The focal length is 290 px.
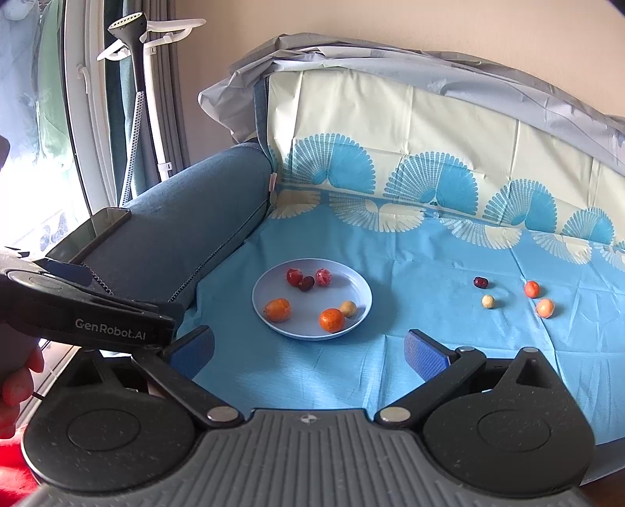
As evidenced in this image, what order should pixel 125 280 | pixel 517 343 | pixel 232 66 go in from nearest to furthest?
pixel 125 280 → pixel 517 343 → pixel 232 66

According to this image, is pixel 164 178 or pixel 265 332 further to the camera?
pixel 164 178

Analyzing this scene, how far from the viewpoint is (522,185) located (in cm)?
66.0

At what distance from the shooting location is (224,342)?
0.416 meters

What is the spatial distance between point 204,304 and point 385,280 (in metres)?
0.338

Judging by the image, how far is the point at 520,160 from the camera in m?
0.637

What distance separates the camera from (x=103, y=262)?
33.7 cm

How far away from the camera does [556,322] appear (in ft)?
1.379

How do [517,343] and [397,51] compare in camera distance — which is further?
[397,51]

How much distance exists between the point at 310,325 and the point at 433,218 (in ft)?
1.624

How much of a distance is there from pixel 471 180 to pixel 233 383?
75.3 cm

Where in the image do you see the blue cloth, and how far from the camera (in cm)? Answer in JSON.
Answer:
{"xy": [430, 254], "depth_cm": 62.3}

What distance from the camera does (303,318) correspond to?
1.536 feet

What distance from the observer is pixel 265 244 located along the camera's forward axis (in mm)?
653

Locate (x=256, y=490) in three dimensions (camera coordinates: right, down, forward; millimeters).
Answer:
(-9, 37, 36)

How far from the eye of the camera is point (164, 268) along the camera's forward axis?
42.1 centimetres

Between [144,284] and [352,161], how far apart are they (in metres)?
0.611

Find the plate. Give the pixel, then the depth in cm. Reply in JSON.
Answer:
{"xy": [359, 308], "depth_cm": 47.6}

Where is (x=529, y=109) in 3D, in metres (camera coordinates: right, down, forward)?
(0.612, -0.425, 0.559)
